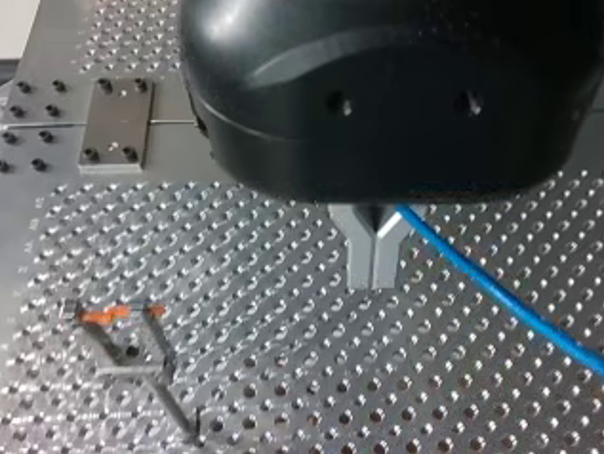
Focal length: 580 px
Estimate depth: the surface at (86, 233). A rough figure will do.
I'd estimate 442 millimeters.
What's the camera's distance to the surface at (44, 271)? A rough figure will do.
Roughly 425 millimeters.
Estimate how far from the lens the surface at (591, 426) is. A rough figure will do.
355 millimeters or so.
